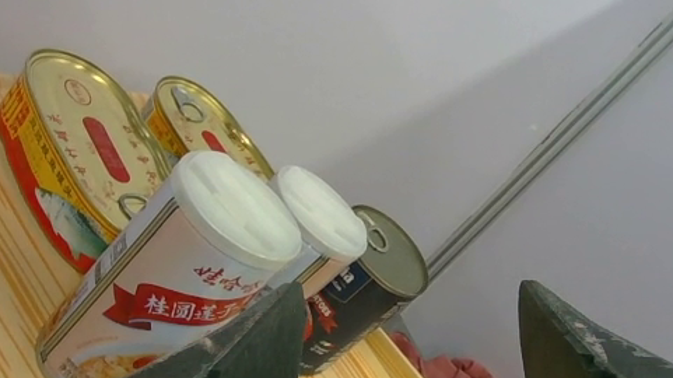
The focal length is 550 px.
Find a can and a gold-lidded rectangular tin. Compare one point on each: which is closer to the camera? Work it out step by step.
Can: at (87, 160), depth ≈ 30.6 cm
Gold-lidded rectangular tin: at (186, 118), depth ≈ 40.5 cm
Depths: 30.6 < 40.5
Answer: can
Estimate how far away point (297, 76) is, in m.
0.629
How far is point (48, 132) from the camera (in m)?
0.292
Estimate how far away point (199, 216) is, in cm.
21.8
